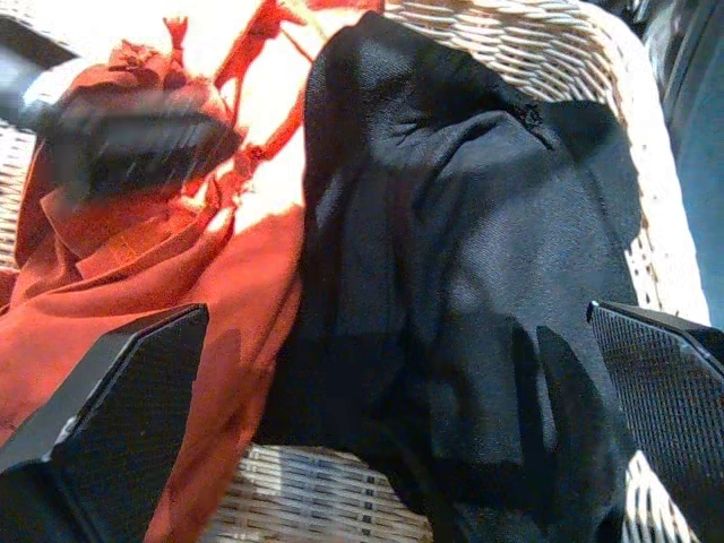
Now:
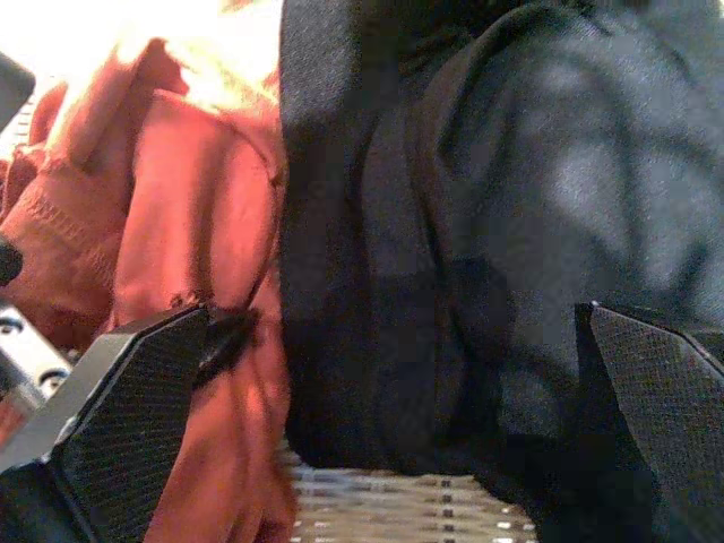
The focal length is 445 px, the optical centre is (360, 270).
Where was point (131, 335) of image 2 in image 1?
on the gripper
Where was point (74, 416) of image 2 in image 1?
on the gripper
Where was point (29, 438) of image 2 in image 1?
on the gripper
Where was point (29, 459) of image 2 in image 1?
on the gripper
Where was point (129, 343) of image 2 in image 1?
on the gripper
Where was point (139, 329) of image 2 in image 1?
on the gripper
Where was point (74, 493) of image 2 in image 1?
on the gripper
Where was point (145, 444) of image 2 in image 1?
on the gripper
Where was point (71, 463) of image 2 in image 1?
on the gripper
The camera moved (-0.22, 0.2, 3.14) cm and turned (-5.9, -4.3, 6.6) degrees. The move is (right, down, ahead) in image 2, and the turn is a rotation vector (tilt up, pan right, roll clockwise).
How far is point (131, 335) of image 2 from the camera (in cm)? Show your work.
Match in image 1: it moves with the camera, so can't triangulate
Depth by eye ≈ 7.6 cm
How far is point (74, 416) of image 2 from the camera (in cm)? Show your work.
Match in image 1: it moves with the camera, so can't triangulate
Depth by eye ≈ 5.9 cm
